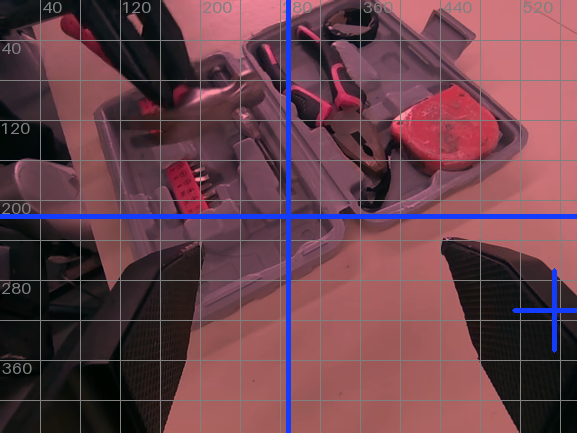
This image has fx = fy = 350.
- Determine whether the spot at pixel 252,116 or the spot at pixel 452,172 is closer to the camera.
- The spot at pixel 452,172
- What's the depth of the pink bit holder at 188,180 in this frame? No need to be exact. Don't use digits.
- Two hundred thirty-five millimetres
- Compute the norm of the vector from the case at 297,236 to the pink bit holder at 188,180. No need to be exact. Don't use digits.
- Eighty-two millimetres
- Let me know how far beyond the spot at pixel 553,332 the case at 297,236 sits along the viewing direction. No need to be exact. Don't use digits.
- One hundred fifty-five millimetres
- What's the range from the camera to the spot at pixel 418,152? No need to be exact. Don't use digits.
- Two hundred twenty-two millimetres
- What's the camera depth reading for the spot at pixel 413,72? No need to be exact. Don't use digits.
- Two hundred sixty-seven millimetres
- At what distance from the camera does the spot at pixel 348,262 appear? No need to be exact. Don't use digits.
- Two hundred fourteen millimetres
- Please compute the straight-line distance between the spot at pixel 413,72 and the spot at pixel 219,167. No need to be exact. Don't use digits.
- One hundred sixty millimetres
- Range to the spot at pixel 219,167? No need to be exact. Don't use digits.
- Two hundred forty-eight millimetres
